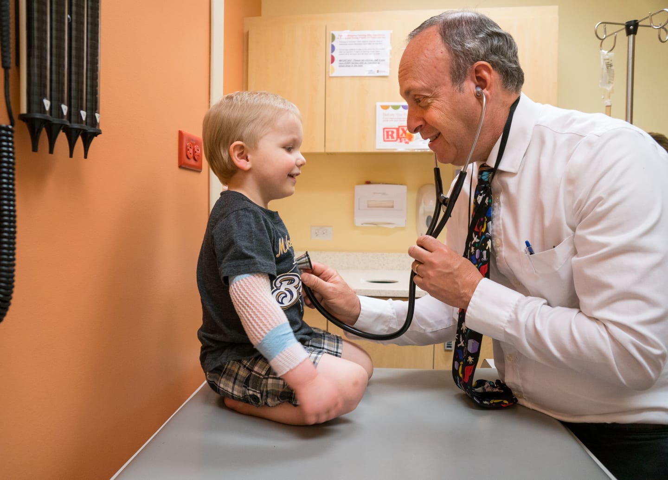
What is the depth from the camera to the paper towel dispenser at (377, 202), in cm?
283.6
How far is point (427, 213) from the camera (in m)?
2.783
